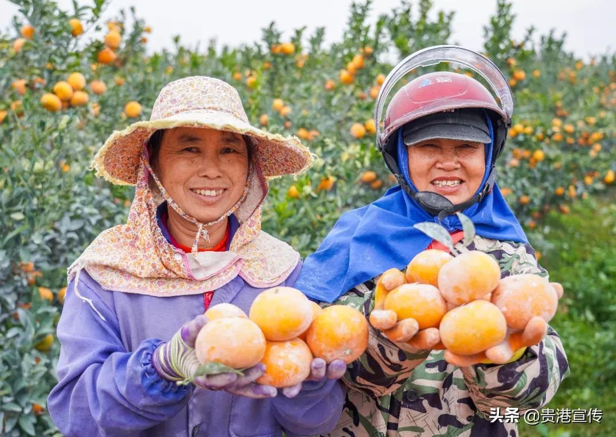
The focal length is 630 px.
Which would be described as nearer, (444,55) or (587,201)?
(444,55)

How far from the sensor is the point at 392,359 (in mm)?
1417

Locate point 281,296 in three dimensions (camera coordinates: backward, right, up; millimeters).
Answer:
(-1347, -57, -169)

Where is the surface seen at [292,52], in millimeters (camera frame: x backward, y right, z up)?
(-5062, -127, 1341)

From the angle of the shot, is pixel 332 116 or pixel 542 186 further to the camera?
pixel 542 186

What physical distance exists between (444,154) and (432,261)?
489mm

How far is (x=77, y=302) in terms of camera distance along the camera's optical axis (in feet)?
5.48

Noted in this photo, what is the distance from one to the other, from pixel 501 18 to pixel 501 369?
184 inches

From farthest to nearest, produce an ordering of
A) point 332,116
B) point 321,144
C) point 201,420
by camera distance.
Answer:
point 332,116 > point 321,144 > point 201,420

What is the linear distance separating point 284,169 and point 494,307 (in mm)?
935

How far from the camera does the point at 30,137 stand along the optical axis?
3008 millimetres

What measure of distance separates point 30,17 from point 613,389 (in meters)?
4.28

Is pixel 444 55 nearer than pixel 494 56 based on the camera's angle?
Yes

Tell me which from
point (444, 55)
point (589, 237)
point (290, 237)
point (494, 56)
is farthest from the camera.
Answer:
point (589, 237)

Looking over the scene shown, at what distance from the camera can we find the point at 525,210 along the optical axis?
5914 millimetres

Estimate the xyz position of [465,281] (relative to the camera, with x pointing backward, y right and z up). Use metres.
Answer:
(-1.25, 0.32, -0.13)

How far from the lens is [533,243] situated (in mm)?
5684

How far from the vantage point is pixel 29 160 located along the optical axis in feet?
9.61

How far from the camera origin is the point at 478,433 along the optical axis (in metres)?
1.73

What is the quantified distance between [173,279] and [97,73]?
112 inches

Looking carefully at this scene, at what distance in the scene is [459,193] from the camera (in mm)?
1774

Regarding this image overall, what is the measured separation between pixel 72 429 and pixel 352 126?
3.02 meters

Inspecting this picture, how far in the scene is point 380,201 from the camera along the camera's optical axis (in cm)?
191
